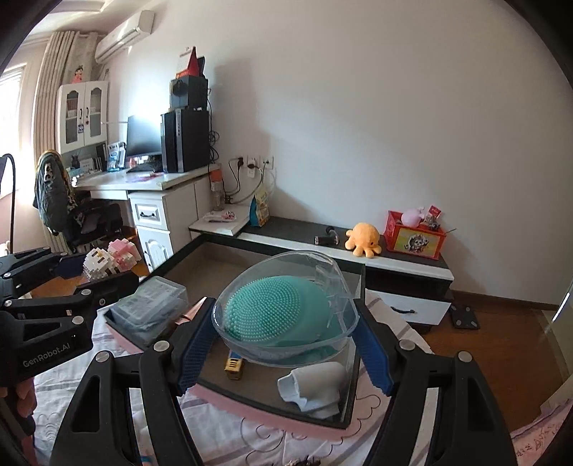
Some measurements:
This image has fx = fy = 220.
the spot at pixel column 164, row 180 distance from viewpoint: 37.2 in.
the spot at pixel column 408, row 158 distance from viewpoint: 40.3 in.
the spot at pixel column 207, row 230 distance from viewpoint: 44.5 in.
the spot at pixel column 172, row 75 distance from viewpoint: 44.3 in.
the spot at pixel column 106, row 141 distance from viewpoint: 60.4 in.
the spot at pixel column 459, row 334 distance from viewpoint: 39.0 in.
